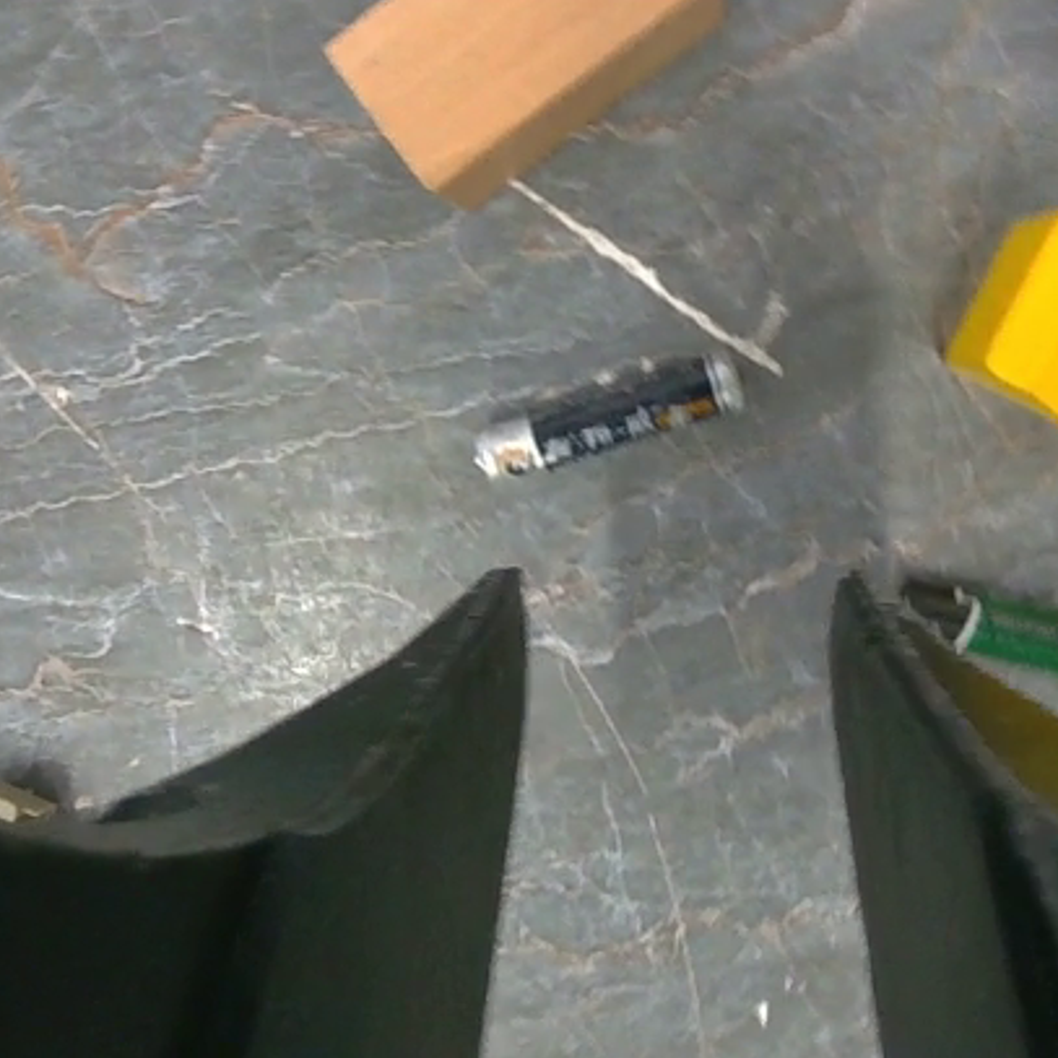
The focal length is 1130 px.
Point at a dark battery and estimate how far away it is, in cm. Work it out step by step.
Position in the image: (609, 417)
Opposite edges: (474, 453), (736, 374)
Apparent span = sqrt((736 - 474)**2 + (453 - 374)**2) = 274 px
Real span ~ 4.2 cm
Distance = focal length * real span / apparent span = 1130 * 4.2 / 274 = 17.3 cm
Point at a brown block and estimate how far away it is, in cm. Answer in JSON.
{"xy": [526, 14], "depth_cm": 15.0}
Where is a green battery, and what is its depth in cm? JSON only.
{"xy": [1035, 635], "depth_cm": 17.7}
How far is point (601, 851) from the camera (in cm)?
19.0
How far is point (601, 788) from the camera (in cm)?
18.9
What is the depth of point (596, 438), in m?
0.173
